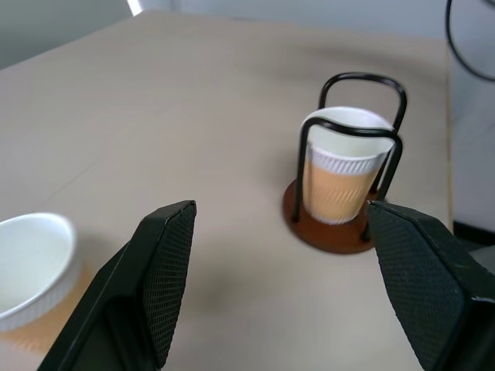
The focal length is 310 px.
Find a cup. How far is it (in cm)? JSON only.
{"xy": [26, 326], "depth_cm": 16.4}
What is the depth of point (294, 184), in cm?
31.7
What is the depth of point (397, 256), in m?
0.084
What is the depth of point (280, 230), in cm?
29.3
